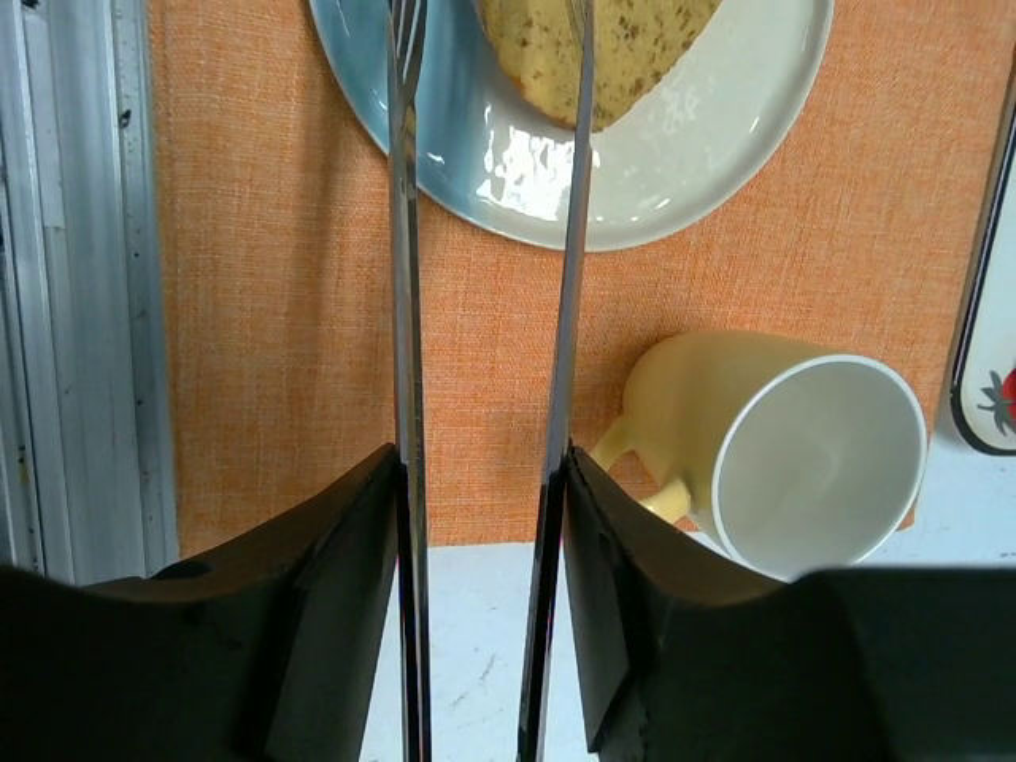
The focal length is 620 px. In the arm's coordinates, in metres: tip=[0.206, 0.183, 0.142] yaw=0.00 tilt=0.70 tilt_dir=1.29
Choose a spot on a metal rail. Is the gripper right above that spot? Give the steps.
Metal rail: pixel (64, 318)
Spot straight below the gripper: (428, 367)
Error right in the picture ≈ -0.140 m
Error up in the picture ≈ 0.022 m
Picture right, in the arm's axes = (cos(yaw), sin(yaw)) = (cos(0.00), sin(0.00)) = (1.000, 0.000)
Picture up, in the arm's axes = (-sin(yaw), cos(yaw)) = (0.000, 1.000)
Move = error right × picture right + error up × picture up = -0.140 × (1.000, 0.000) + 0.022 × (0.000, 1.000) = (-0.140, 0.022) m
Target = tip + move = (0.206, 0.183) + (-0.140, 0.022) = (0.066, 0.205) m
Length of the move = √((-0.140)² + 0.022²) = 0.142 m
Lined up (within 0.02 m)? 0.142 ≥ 0.02, so no
